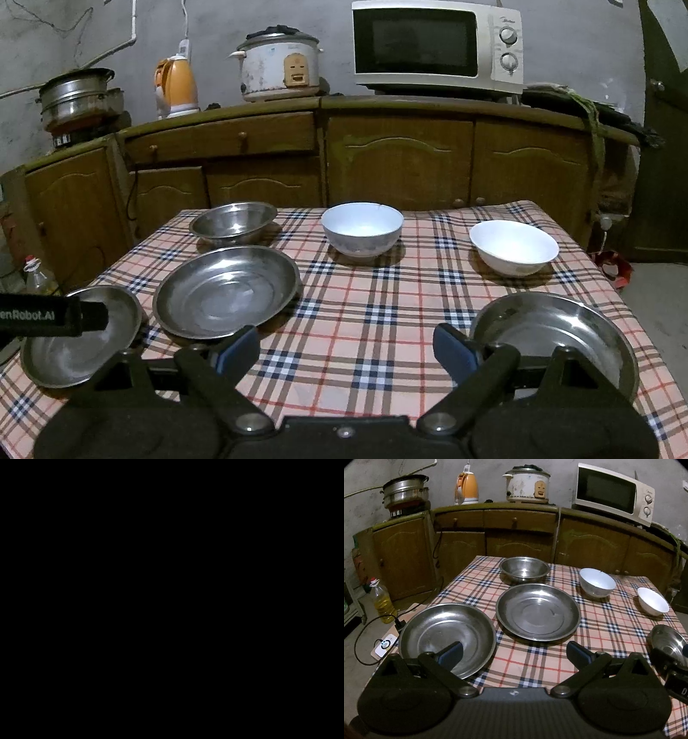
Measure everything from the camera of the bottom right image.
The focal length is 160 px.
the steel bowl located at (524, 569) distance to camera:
560 mm
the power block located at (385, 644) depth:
397 mm
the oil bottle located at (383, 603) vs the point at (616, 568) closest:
the point at (616, 568)
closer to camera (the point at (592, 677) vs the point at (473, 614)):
the point at (592, 677)
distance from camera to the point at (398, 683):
52 mm
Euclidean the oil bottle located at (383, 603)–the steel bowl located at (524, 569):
998 mm
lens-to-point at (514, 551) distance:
822 mm
